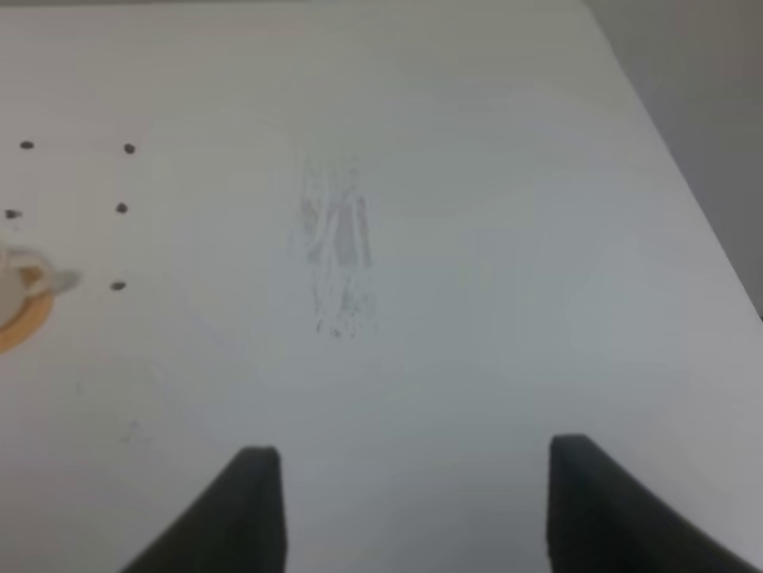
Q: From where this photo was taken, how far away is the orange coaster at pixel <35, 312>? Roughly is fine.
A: Approximately 432 mm
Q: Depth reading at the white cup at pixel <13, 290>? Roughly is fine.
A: Approximately 420 mm
